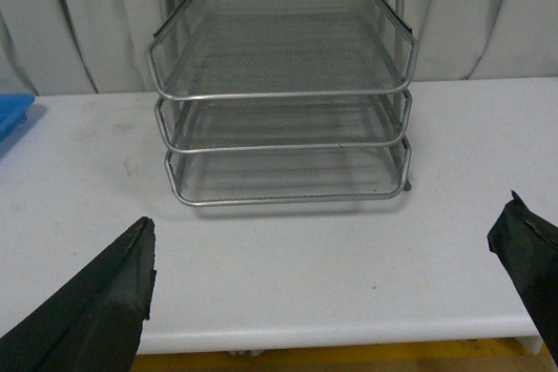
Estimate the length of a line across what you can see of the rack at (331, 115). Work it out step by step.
Real size ≈ 24.5 cm
Edges: (153, 76), (414, 70)
Apparent size = √((414 - 153)² + (76 - 70)²) = 261 px
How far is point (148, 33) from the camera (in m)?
0.66
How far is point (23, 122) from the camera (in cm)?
67.1
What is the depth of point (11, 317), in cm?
37.7
